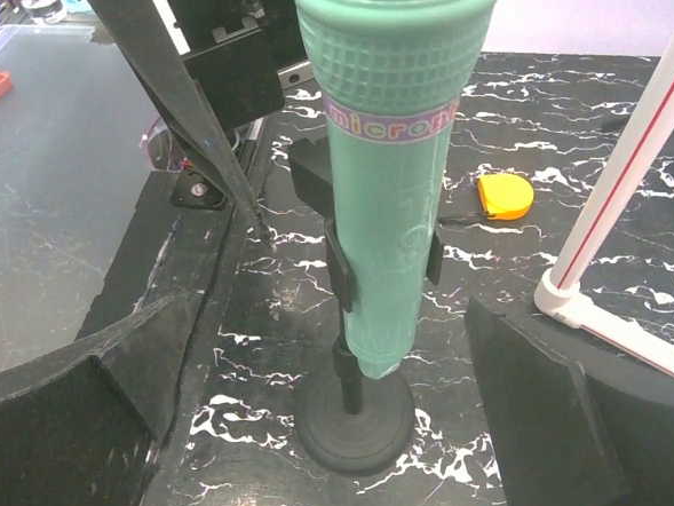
Left of the end effector or right of it, where's the mint-green microphone?
Answer: Confirmed: right.
Is the separation between the black round-base stand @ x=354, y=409 and the tool tip below 7.4 in? Write 1 for yes and 0 for no.
Answer: 0
Along the tool's pointing axis, how far past the tip is the mint-green microphone, in inches?
Answer: I'd say 0.6 in.
